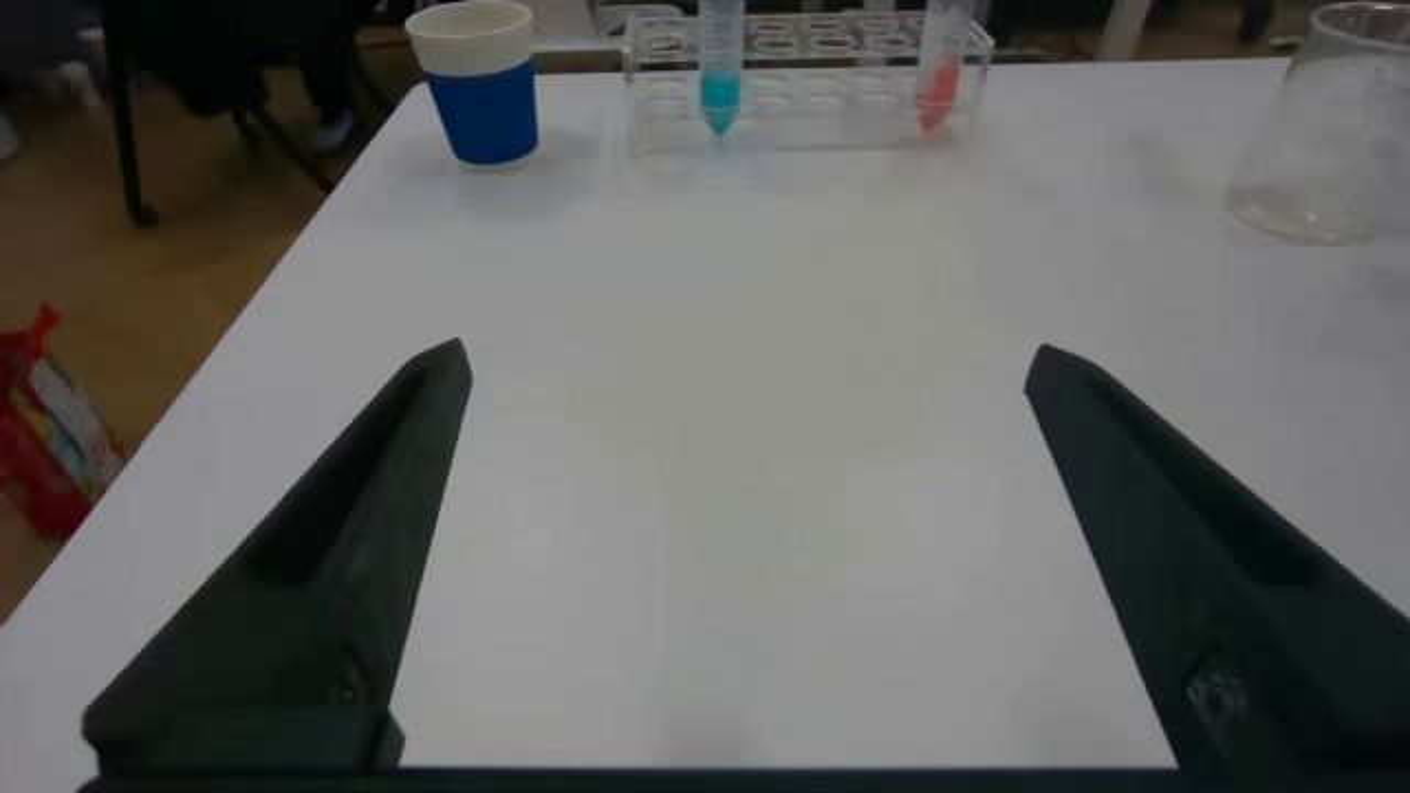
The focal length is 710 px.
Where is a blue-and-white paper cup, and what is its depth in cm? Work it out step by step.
Position in the image: (496, 58)
Opposite edges: (430, 85), (534, 80)
Size in the image = √((534 − 430)² + (85 − 80)²) = 104 px
Actual size ≈ 6.4 cm
Depth = focal length × actual size / size in the image = 710 × 6.4 / 104 = 43.7 cm
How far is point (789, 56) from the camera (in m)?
0.487
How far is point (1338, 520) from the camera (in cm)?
26.7
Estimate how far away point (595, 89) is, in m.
0.588
